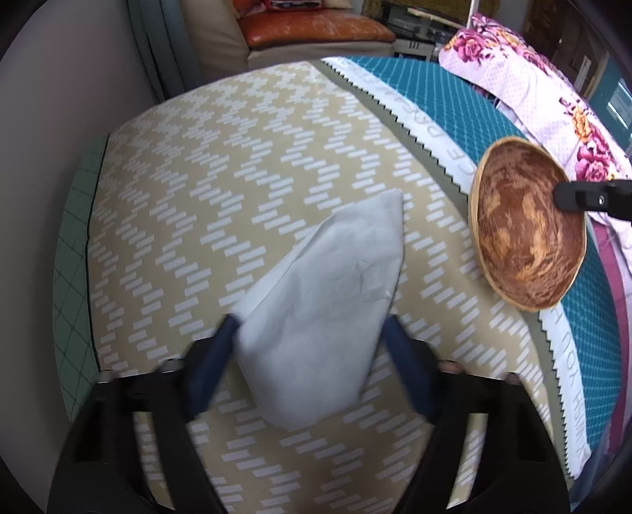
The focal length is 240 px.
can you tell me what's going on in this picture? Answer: a gripper's two dark fingers are on either side of a white cloth on a tan patterned surface, with a brown bowl by another black gripper tip on the right and an orange-brown seat in the background.
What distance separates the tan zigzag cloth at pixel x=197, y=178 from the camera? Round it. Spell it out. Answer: Sixteen centimetres.
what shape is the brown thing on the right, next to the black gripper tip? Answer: it's round and shallow, like a small bowl.
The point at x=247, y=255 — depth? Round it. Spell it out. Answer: Fourteen centimetres.
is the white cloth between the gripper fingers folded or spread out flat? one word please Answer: folded
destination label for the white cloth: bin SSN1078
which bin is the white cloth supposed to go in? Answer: bin SSN1078
